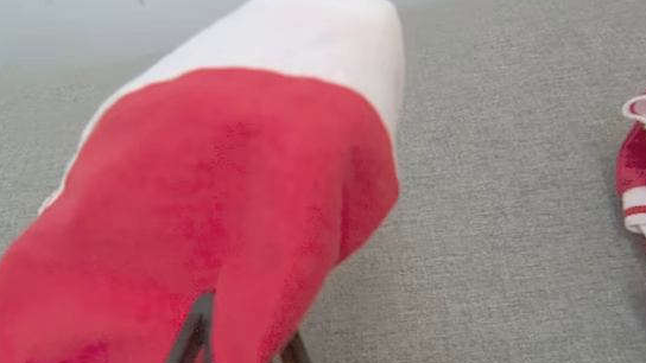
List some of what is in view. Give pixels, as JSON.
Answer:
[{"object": "red cloth", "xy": [200, 204]}]

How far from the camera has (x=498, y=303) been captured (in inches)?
7.88

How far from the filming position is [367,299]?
0.203m

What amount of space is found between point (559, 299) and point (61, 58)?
1.817 ft

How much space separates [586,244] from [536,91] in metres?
0.079

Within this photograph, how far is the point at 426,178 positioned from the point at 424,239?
0.030 meters

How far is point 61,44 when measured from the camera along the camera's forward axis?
0.588 metres

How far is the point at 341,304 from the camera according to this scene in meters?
0.202

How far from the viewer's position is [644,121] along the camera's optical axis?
215 mm

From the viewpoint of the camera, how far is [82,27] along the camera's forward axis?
57.6 centimetres

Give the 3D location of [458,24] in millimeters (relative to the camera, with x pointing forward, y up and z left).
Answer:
(309, 76, -66)

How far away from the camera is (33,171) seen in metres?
0.280

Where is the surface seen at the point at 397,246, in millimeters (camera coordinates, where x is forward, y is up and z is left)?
(216, -25, -26)

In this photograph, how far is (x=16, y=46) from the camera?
58.6 centimetres
